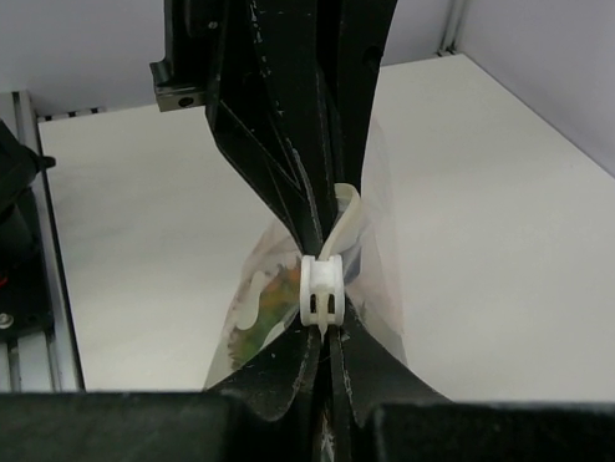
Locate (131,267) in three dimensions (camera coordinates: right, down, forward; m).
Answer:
(-0.178, 0.037, 0.507)

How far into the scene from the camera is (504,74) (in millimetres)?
833

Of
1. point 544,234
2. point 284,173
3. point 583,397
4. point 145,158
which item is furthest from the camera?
point 145,158

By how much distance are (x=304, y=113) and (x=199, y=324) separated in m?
0.35

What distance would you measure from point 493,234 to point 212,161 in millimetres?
360

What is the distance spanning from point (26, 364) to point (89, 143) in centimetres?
30.9

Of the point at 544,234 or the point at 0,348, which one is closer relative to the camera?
the point at 0,348

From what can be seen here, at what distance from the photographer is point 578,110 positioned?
2.349 ft

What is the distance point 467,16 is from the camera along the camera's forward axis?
34.61 inches

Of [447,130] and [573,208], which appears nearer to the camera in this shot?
[573,208]

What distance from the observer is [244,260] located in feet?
1.70

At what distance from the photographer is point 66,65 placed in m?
0.69

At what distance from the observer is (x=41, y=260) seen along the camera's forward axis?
1.611ft

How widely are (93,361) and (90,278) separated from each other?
0.312 feet

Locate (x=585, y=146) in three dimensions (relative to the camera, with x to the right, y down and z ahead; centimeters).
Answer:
(42.4, -12.9, 71.4)

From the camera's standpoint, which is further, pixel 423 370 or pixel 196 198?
pixel 196 198

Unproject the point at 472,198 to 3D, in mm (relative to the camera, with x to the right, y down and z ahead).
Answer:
(212, -41, 614)

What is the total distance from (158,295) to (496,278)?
0.36m

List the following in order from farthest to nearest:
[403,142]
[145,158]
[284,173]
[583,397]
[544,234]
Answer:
[403,142] > [145,158] > [544,234] > [583,397] > [284,173]

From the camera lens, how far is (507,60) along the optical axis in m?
0.82

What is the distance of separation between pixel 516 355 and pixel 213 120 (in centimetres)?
39.7

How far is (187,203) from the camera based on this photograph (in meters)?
0.57

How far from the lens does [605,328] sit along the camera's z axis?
0.49 m
